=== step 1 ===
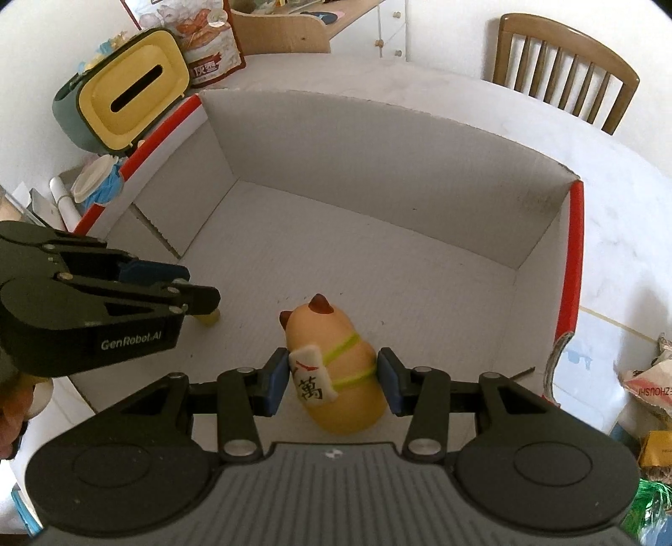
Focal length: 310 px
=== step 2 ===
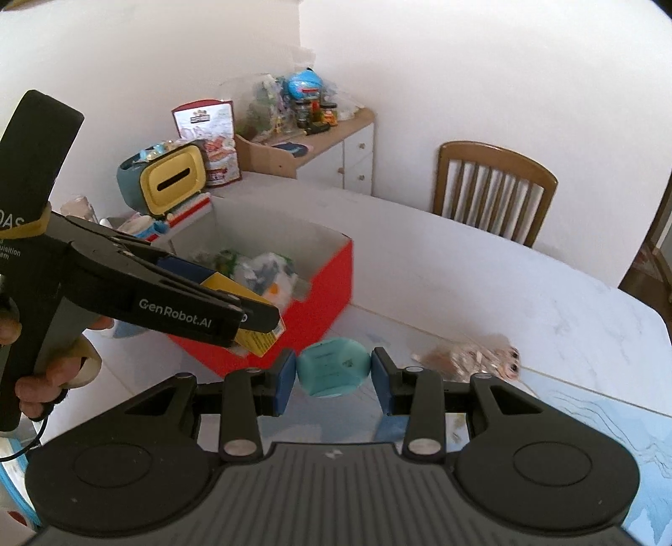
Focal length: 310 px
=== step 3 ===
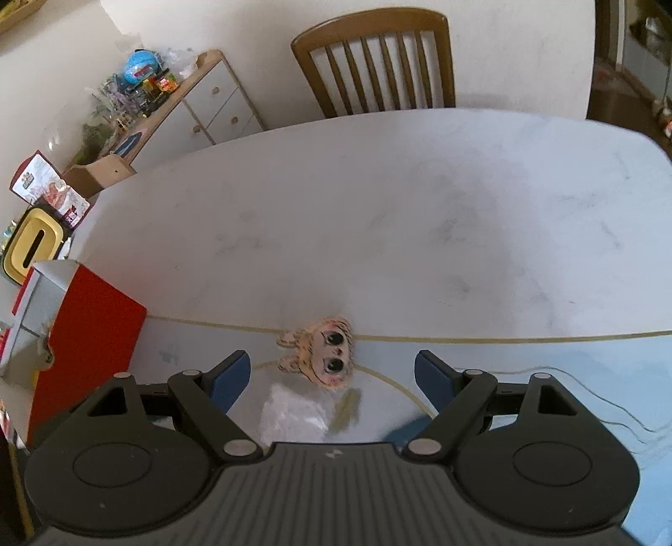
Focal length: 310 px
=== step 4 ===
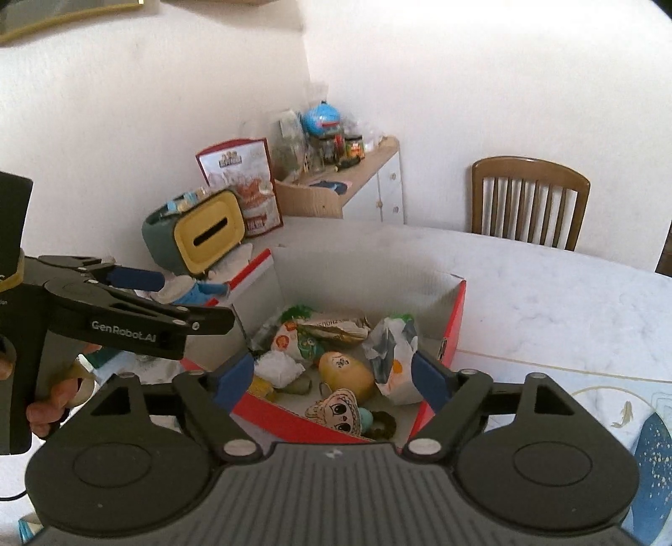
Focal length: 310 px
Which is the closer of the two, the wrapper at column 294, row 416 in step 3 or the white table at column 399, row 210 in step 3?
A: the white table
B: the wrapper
B

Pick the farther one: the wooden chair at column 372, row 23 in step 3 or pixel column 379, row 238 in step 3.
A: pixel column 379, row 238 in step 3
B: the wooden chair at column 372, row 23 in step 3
B

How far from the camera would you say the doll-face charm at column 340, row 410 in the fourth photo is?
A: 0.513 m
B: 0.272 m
B

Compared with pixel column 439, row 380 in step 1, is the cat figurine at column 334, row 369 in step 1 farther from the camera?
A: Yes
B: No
A

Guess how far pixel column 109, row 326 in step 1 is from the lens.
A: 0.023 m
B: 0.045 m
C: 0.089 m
C

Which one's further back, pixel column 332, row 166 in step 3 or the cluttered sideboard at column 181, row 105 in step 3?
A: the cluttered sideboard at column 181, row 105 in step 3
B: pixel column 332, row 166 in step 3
A

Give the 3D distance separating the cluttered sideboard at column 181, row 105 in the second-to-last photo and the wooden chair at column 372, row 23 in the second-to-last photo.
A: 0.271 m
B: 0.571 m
B

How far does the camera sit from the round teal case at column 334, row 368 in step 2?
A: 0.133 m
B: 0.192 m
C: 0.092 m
A

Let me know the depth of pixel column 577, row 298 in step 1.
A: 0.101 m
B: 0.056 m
A

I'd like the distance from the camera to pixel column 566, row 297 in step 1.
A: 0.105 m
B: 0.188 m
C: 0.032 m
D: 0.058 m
A

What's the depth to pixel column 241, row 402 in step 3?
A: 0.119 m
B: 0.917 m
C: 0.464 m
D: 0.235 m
D

